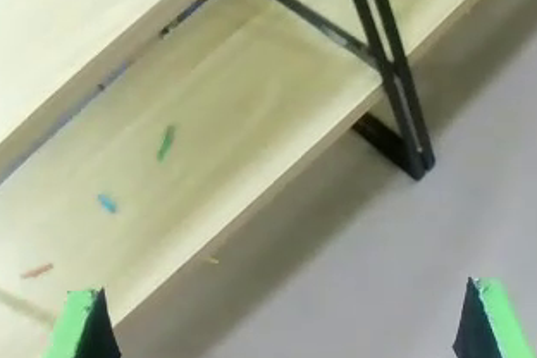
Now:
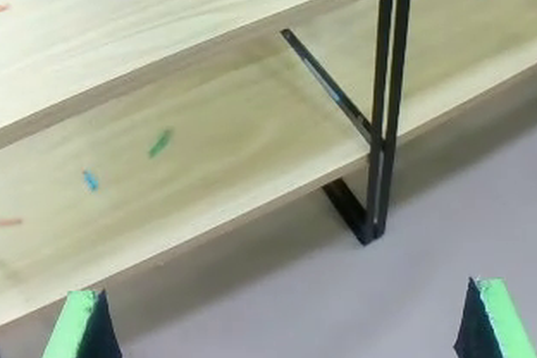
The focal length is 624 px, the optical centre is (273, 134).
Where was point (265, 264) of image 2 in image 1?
[324, 230]
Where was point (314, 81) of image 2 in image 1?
[306, 26]
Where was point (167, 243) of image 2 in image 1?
[199, 243]
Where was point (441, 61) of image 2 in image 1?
out of view
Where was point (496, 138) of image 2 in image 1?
[526, 24]
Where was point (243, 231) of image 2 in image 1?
[292, 203]
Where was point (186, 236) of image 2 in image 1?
[217, 229]
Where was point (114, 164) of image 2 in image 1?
[127, 178]
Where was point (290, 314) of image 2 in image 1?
[362, 274]
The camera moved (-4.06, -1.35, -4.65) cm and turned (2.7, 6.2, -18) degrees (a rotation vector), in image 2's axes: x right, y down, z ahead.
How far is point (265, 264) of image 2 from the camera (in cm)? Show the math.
In image 1: (324, 230)
Lens distortion: small
With the camera's turn undone = (324, 230) rotated by (-2.7, -6.2, 18) degrees = (221, 260)
Parallax in x = 221 − 265 = -44 px
Pixels from centre = 221 − 273 = -52 px
Depth = (focal length × move right − pixels from centre × move ahead) / parallax = (624 × (-4.06) − (-52) × (-4.65)) / (-44) = (-2533.44 − 241.8) / (-44) = -2775.24 / (-44) = 63.1 cm
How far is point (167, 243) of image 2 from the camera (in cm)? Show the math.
In image 1: (199, 243)
Lens distortion: small
With the camera's turn undone = (199, 243) rotated by (-2.7, -6.2, 18) degrees = (94, 236)
Parallax in x = 94 − 167 = -73 px
Pixels from centre = 94 − 273 = -179 px
Depth = (focal length × move right − pixels from centre × move ahead) / parallax = (624 × (-4.06) − (-179) × (-4.65)) / (-73) = (-2533.44 − 832.35) / (-73) = -3365.79 / (-73) = 46.1 cm
